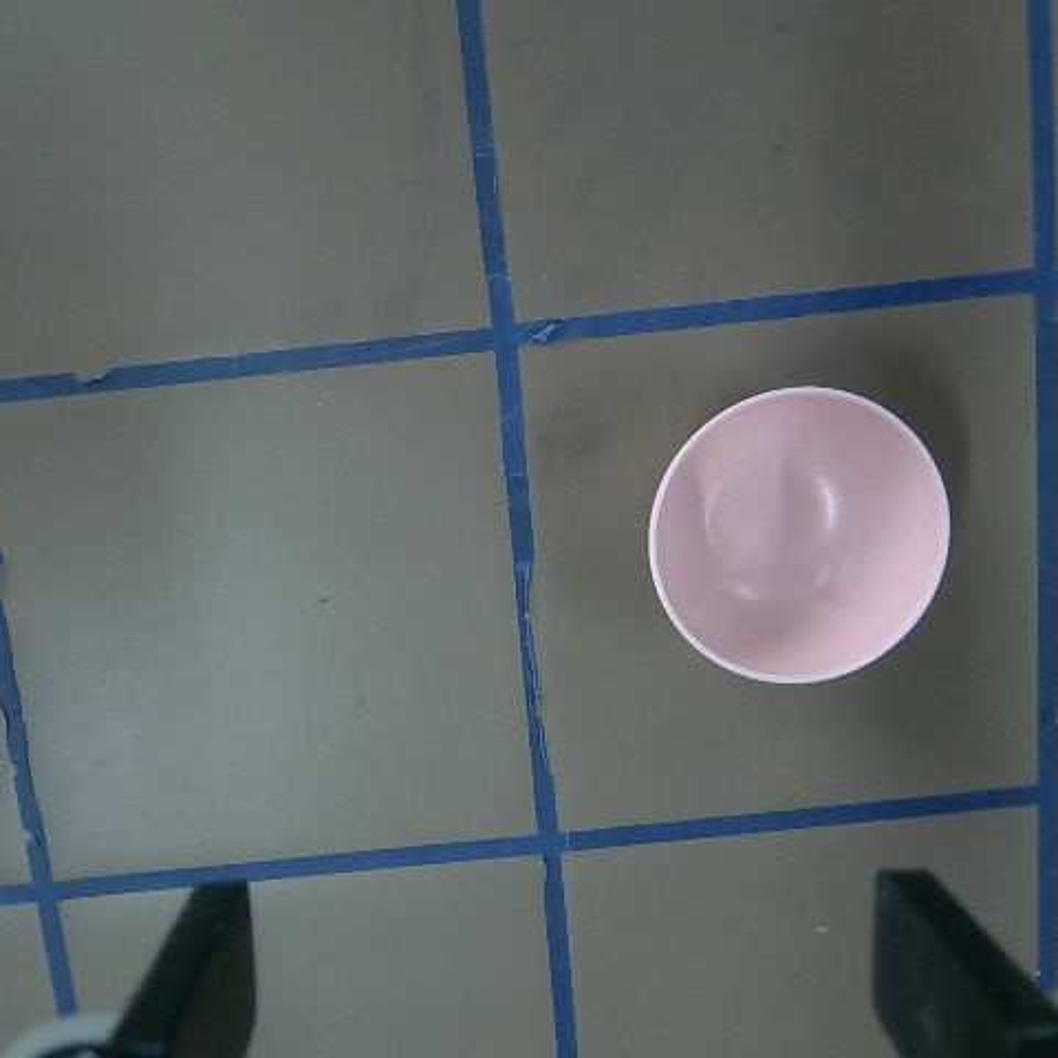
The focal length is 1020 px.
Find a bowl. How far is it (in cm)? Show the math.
Position in the image: (801, 516)
Opposite edges: (799, 389), (799, 682)
Span in the image = 682 - 389 = 293 px
Real span: about 11.8 cm
Distance from the camera = focal length * real span / span in the image = 1020 * 11.8 / 293 = 41.1 cm
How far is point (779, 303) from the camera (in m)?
0.440
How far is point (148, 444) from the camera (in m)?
0.450
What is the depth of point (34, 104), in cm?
42.5
